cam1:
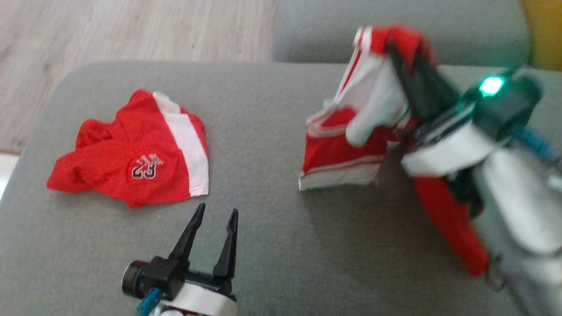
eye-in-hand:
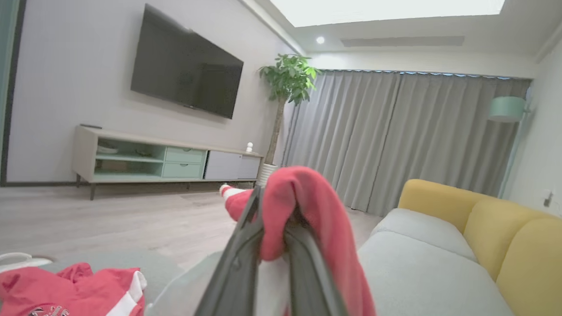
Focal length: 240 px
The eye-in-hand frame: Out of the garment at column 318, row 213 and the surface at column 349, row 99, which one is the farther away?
the surface at column 349, row 99
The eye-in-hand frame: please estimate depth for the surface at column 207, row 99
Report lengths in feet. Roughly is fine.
9 ft
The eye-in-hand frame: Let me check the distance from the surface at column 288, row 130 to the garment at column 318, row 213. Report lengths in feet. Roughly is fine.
14 ft
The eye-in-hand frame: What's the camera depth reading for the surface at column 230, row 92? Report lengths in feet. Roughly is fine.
9 ft
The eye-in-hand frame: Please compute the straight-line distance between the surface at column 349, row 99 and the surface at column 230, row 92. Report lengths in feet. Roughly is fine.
6 ft
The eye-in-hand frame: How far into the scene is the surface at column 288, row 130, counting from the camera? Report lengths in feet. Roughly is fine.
14 ft
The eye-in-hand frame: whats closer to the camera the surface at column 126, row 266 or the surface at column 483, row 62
the surface at column 126, row 266
